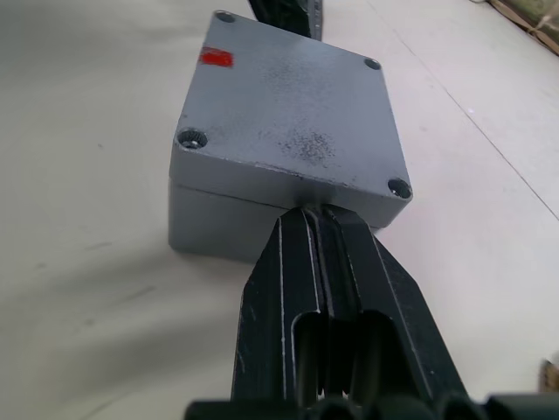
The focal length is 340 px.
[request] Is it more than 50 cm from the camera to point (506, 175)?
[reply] No
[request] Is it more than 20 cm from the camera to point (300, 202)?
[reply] No
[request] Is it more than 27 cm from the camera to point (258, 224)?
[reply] No
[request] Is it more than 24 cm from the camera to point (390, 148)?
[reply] No
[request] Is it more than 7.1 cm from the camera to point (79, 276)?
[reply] Yes
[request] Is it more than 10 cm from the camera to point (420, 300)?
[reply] No
